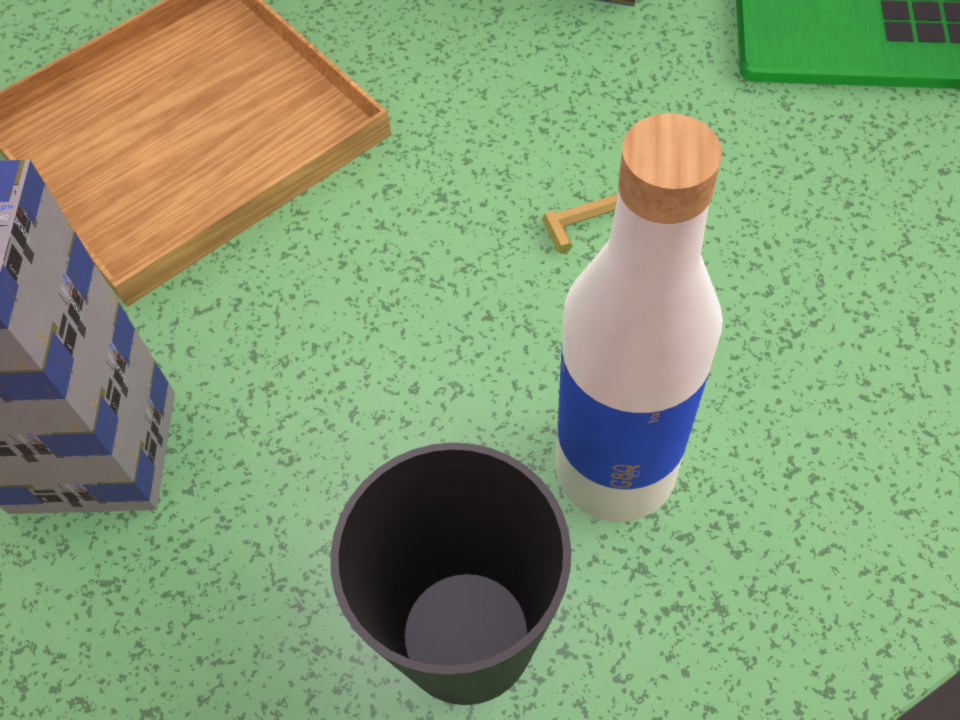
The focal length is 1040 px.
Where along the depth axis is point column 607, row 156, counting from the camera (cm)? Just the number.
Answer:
61.4
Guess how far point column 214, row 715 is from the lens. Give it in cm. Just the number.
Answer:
46.1
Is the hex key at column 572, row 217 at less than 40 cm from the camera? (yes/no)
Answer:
no
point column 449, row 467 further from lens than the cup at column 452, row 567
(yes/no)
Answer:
no
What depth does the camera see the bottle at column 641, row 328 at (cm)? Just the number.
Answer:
36.4
